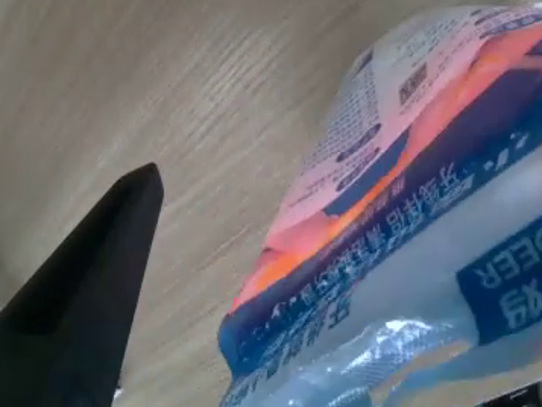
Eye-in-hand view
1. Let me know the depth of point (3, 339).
About 79 mm.
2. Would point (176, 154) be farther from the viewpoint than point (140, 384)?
No.
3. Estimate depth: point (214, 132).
About 275 mm.
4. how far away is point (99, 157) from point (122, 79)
About 54 mm.
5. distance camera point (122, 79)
About 291 mm.
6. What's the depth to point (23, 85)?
About 326 mm.
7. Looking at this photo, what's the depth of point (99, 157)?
About 318 mm.
